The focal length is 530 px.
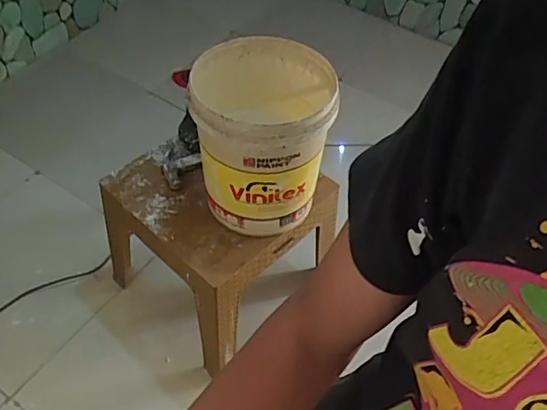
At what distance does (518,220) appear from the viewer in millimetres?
209

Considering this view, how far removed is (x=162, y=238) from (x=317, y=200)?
1.360 feet

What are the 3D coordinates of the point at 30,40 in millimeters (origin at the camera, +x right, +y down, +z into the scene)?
(-900, -610, 1965)

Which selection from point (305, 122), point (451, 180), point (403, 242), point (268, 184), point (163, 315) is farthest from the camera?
point (163, 315)

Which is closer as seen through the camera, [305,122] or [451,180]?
[451,180]

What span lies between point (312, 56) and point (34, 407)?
113.6cm

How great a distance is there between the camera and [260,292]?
1740mm

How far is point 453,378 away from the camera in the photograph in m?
0.276

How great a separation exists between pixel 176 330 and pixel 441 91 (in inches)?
56.57

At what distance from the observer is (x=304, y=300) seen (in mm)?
407

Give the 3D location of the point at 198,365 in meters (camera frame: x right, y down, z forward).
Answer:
(-0.216, 0.461, 1.518)

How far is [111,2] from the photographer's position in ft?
6.556

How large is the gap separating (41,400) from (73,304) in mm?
292

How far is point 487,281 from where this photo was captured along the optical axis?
0.758 feet

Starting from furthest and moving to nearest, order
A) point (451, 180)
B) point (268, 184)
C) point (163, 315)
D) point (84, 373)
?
point (163, 315), point (84, 373), point (268, 184), point (451, 180)

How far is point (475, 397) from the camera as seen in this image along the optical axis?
260 millimetres

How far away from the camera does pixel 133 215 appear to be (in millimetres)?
1274

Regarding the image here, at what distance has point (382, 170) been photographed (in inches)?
12.91

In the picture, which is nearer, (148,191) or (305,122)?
(305,122)

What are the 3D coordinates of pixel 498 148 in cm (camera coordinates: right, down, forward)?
(9.5, -2.4, 22.3)

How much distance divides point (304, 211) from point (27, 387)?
34.67 inches

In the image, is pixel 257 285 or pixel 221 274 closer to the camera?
pixel 221 274

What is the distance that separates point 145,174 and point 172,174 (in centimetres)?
6.8
